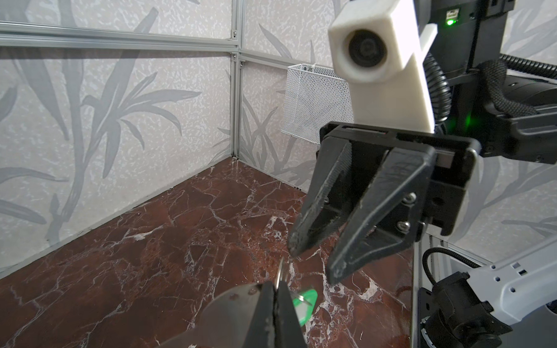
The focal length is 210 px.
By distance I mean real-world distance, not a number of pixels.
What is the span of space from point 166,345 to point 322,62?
724mm

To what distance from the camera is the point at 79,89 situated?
1.410ft

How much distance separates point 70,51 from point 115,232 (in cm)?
37.2

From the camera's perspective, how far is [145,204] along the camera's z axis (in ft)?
1.939

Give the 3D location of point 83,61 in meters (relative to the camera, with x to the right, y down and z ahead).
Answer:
(-0.397, -0.215, 0.419)

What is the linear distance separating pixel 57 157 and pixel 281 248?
53.1cm

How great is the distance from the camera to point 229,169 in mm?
799

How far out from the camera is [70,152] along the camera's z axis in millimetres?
451

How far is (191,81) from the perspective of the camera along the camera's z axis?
64.8cm

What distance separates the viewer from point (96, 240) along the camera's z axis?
18.89 inches

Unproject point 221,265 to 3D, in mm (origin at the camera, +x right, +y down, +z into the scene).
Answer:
(-131, 197, 477)

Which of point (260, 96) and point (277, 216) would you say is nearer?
point (277, 216)

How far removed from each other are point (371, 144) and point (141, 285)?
49.4 cm

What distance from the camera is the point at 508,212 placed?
53.8 centimetres

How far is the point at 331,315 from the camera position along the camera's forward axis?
424 millimetres

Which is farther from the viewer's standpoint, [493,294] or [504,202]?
[504,202]

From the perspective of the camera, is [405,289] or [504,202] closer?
[405,289]
